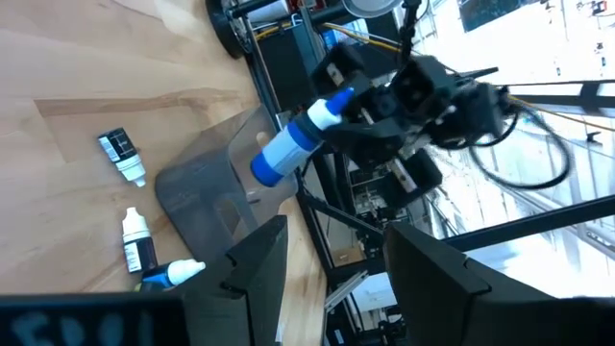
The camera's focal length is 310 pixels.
(1) Would the bottle @ (139, 251) be in the half of this photo touching the neighbouring image if the neighbour went on the right?
Solution: no
(2) Which way should I slide the crop box to centre the white cap @ (184, 268), left or right?
Solution: left
